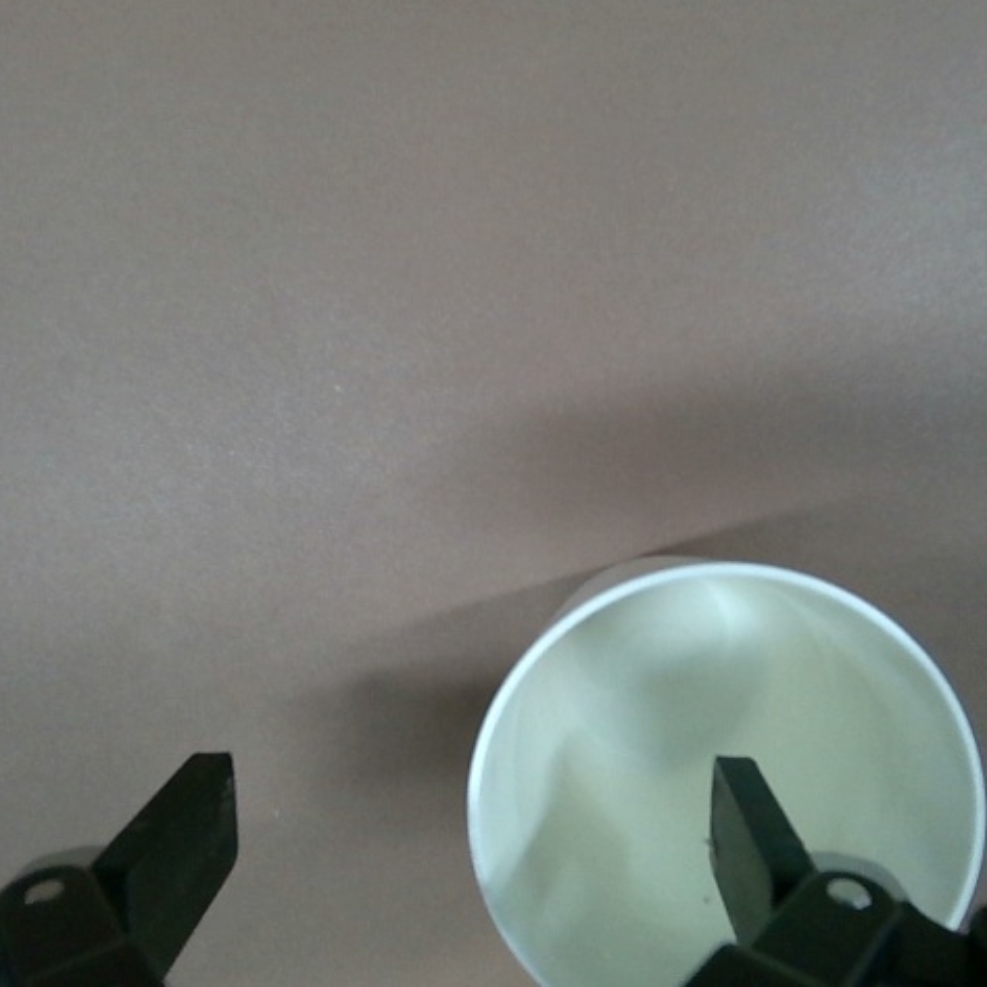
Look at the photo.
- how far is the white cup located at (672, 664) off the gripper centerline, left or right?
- right: 4.7 centimeters
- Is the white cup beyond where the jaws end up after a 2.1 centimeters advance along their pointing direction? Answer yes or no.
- yes
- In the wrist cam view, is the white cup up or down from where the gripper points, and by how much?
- up: 1.7 centimeters
